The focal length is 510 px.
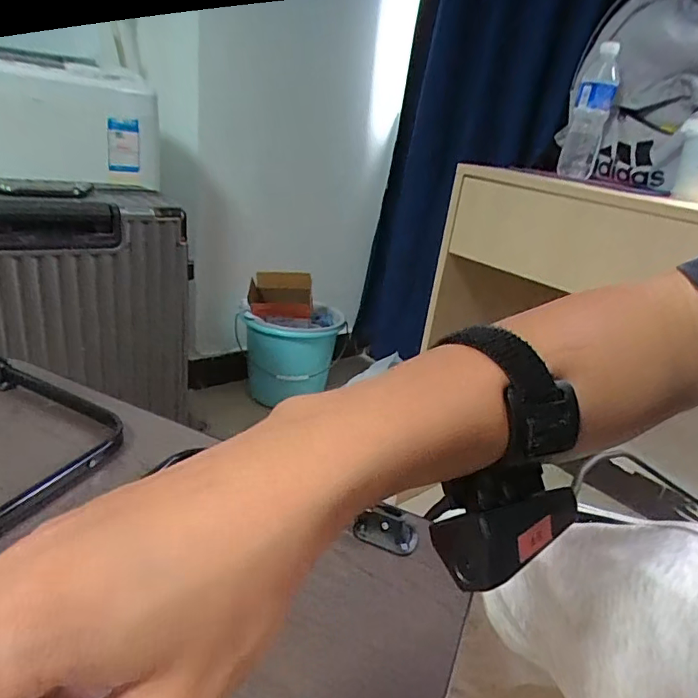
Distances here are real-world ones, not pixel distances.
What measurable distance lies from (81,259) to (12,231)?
3.85 inches

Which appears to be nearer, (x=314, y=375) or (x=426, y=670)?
(x=426, y=670)

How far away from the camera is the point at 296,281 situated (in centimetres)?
147.1

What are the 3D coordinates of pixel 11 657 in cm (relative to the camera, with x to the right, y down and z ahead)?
(-7.4, 6.8, 11.2)

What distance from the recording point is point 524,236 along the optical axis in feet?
3.359

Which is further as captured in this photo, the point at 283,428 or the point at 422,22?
the point at 422,22

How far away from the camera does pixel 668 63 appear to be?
0.912 meters

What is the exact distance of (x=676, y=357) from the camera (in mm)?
238

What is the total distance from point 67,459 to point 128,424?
0.242 feet

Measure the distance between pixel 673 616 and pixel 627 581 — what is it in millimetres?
34

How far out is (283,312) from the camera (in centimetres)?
144.9

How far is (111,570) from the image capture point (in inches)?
4.95

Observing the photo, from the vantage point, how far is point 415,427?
0.586 feet

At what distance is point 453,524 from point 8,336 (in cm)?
86.2

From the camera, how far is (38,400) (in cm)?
61.9

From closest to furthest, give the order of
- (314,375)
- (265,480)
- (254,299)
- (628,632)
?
(265,480) → (628,632) → (254,299) → (314,375)

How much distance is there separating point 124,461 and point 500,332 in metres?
0.470

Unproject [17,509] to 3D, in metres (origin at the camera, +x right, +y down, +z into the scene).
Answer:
(-0.297, 0.144, 0.457)

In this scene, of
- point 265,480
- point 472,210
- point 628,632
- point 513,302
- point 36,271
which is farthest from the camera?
point 513,302

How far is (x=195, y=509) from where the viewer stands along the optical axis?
14.3cm

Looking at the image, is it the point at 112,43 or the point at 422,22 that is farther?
the point at 112,43

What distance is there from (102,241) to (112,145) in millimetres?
486

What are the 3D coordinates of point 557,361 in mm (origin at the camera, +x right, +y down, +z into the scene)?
(88, 5, 215)
